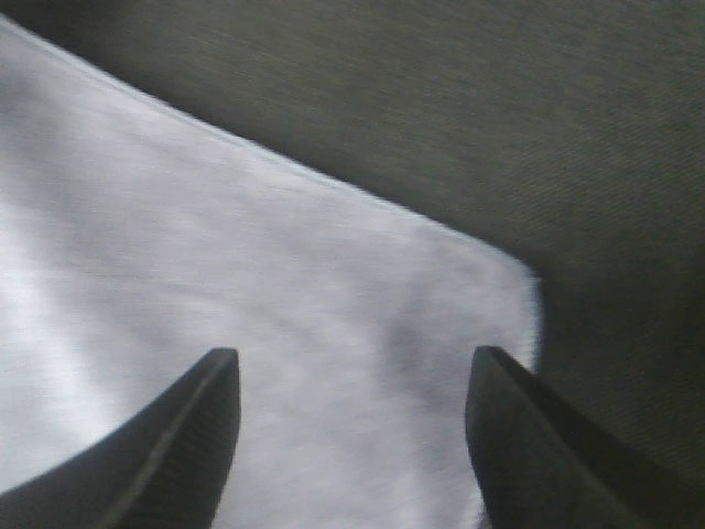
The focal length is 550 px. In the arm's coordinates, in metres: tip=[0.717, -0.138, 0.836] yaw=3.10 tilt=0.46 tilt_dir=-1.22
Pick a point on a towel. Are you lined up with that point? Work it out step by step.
Towel: at (277, 320)
Where the gripper would land: (390, 344)
Error right in the image ≈ -0.043 m
Error up in the image ≈ 0.007 m
Image right, in the arm's axes = (cos(yaw), sin(yaw)) = (cos(3.10), sin(3.10)) = (-0.999, 0.042)
Image up, in the arm's axes = (-sin(yaw), cos(yaw)) = (-0.042, -0.999)
Move = error right × image right + error up × image up = -0.043 × (-0.999, 0.042) + 0.007 × (-0.042, -0.999) = (0.043, -0.009) m
Goal = tip + move = (0.717, -0.138) + (0.043, -0.009) = (0.760, -0.147) m
Distance to move = √(0.043² + (-0.009)²) = 0.044 m
Lined up (within 0.02 m)? 0.044 ≥ 0.02, so no
